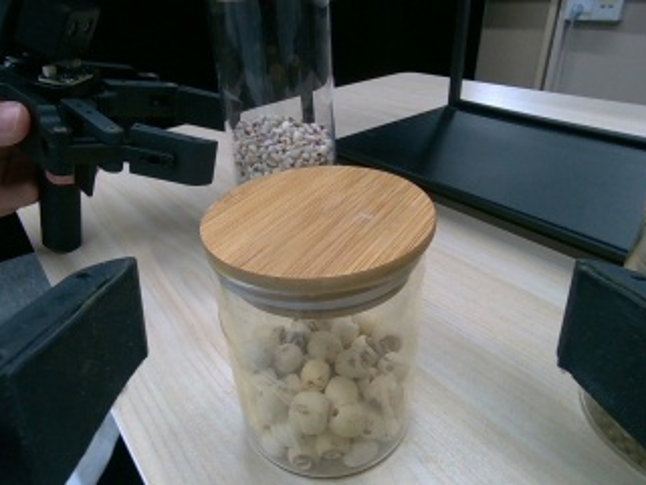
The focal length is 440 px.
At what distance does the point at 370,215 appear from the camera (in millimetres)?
129

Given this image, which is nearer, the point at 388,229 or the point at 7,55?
the point at 388,229

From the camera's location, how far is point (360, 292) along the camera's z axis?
0.363 ft

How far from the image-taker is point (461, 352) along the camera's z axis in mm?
195

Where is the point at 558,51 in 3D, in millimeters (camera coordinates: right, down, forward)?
(847, -688, 1596)

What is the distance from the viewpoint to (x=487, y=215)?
0.308m

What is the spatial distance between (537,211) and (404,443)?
0.189 m

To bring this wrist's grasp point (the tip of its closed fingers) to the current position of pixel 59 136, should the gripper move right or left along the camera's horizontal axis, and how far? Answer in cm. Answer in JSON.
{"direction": "left", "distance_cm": 13.3}

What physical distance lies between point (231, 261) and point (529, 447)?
0.126 metres

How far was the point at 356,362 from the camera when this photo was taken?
0.124m

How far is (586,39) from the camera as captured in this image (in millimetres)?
1520

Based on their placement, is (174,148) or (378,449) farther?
(174,148)

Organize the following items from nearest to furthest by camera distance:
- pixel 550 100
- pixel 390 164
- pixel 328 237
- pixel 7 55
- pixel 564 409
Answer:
pixel 328 237 → pixel 564 409 → pixel 7 55 → pixel 390 164 → pixel 550 100

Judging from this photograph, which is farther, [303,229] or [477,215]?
[477,215]

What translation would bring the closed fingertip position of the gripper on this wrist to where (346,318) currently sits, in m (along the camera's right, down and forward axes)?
(0.000, 0.013, 0.002)

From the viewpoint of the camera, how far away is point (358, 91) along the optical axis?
610 millimetres

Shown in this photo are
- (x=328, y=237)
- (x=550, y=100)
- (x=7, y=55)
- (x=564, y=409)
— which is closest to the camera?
(x=328, y=237)

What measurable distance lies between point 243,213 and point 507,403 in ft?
0.412

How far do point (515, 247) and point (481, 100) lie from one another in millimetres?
327

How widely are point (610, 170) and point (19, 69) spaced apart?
40.0 cm

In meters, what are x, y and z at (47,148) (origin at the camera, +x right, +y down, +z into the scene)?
(-0.143, -0.049, 0.222)

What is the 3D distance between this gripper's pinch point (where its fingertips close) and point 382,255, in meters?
0.010

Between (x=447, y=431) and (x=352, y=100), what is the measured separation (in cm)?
48.5

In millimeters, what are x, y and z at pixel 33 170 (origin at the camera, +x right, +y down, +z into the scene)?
(-184, -46, 272)

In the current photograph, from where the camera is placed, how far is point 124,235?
30.7 cm

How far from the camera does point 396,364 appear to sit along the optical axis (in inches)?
5.29

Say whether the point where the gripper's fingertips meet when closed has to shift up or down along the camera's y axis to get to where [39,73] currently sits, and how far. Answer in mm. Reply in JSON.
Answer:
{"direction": "up", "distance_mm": 104}
